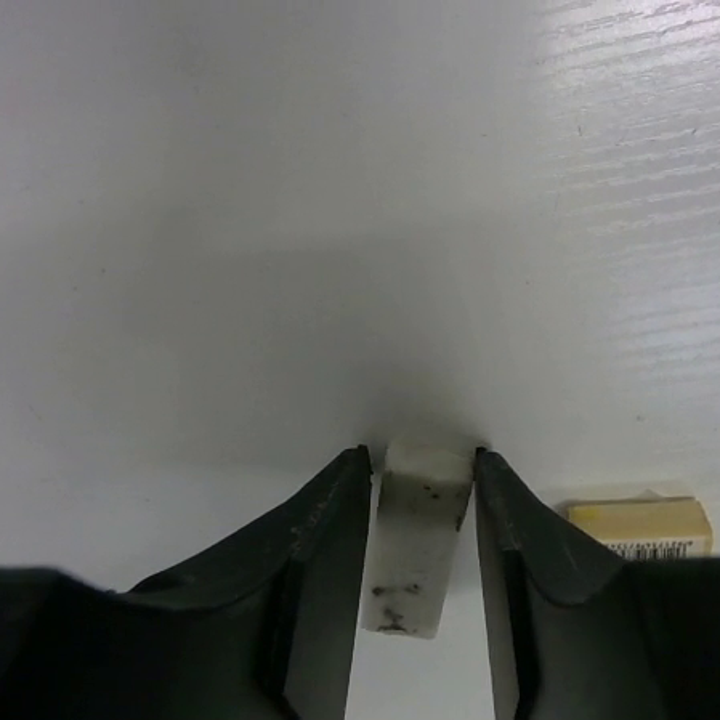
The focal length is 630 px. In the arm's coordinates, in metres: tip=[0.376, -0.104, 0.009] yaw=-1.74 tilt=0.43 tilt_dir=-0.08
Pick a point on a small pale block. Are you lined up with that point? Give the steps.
Small pale block: pixel (419, 537)
Where the gripper would land: (419, 464)
Offset right in the picture ≈ 0.001 m
Offset up in the picture ≈ -0.016 m
Picture right, in the arm's axes = (cos(yaw), sin(yaw)) = (cos(-1.74), sin(-1.74)) = (-0.168, -0.986)
Picture up, in the arm's axes = (-sin(yaw), cos(yaw)) = (0.986, -0.168)
Move = offset right × picture right + offset up × picture up = 0.001 × (-0.168, -0.986) + (-0.016) × (0.986, -0.168) = (-0.016, 0.002) m
Target = tip + move = (0.376, -0.104) + (-0.016, 0.002) = (0.360, -0.102) m
Length of the move = √((-0.016)² + 0.002²) = 0.016 m
Lined up (within 0.02 m)? 0.016 < 0.02, so yes
